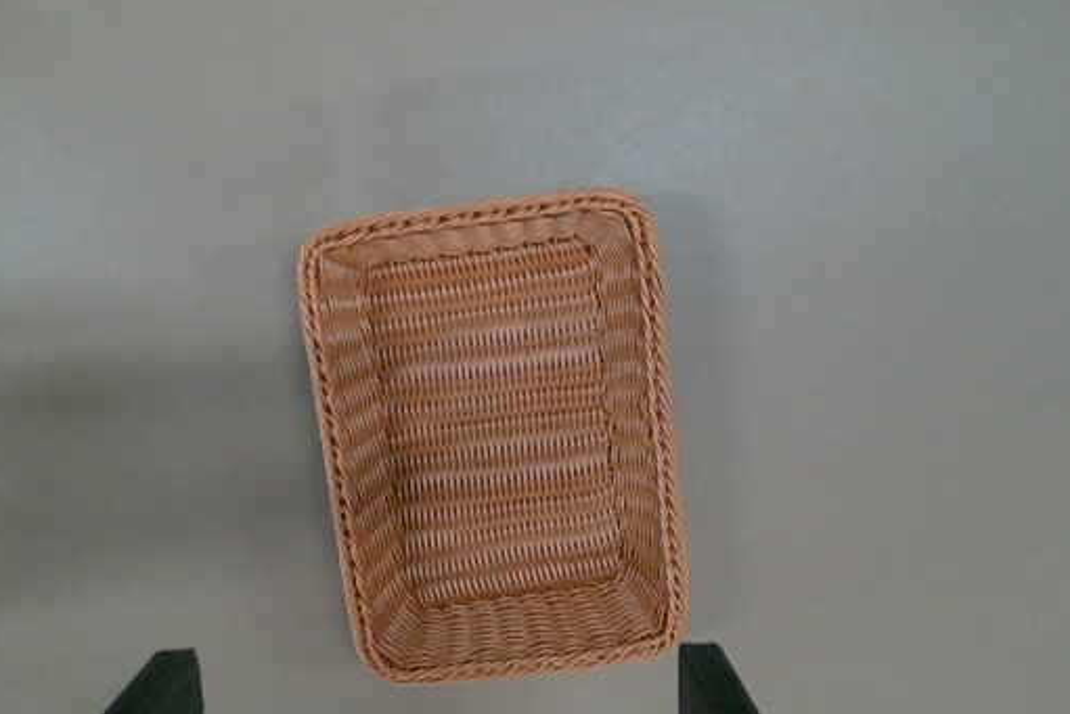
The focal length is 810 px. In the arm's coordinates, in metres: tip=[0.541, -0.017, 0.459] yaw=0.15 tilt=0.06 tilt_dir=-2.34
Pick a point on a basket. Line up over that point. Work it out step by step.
Basket: at (486, 340)
Going straight down, the gripper lands at: (503, 354)
Offset right in the picture ≈ -0.013 m
Offset up in the picture ≈ 0.010 m
Picture right, in the arm's axes = (cos(yaw), sin(yaw)) = (cos(0.15), sin(0.15)) = (0.989, 0.149)
Picture up, in the arm's axes = (-sin(yaw), cos(yaw)) = (-0.149, 0.989)
Move = offset right * picture right + offset up * picture up = -0.013 * (0.989, 0.149) + 0.010 * (-0.149, 0.989) = (-0.014, 0.008) m
New position = tip + move = (0.541, -0.017) + (-0.014, 0.008) = (0.527, -0.009) m
Distance to move = sqrt((-0.014)^2 + 0.008^2) = 0.016 m
Lined up to begin with (within 0.02 m)? 0.016 < 0.02, so yes
